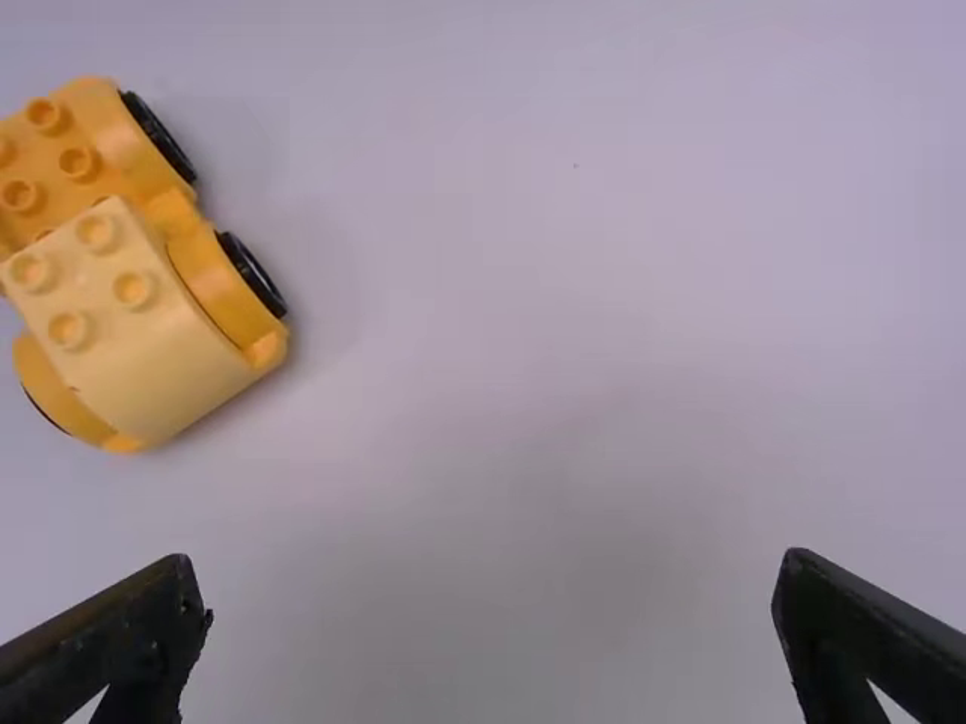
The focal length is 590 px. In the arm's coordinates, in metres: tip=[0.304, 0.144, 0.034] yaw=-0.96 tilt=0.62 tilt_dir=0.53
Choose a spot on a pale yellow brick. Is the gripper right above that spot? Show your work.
Pale yellow brick: pixel (100, 281)
Where the gripper would land: (475, 536)
Error right in the image: about -0.086 m
Error up in the image: about 0.060 m
Image right, in the arm's axes = (cos(yaw), sin(yaw)) = (cos(-0.96), sin(-0.96)) = (0.574, -0.819)
Image up, in the arm's axes = (-sin(yaw), cos(yaw)) = (0.819, 0.574)
Move = error right * image right + error up * image up = -0.086 * (0.574, -0.819) + 0.060 * (0.819, 0.574) = (0.000, 0.105) m
Goal = tip + move = (0.304, 0.144) + (0.000, 0.105) = (0.304, 0.249) m
Distance to move = sqrt(0.000^2 + 0.105^2) = 0.105 m
Lined up (within 0.02 m)? 0.105 >= 0.02, so no
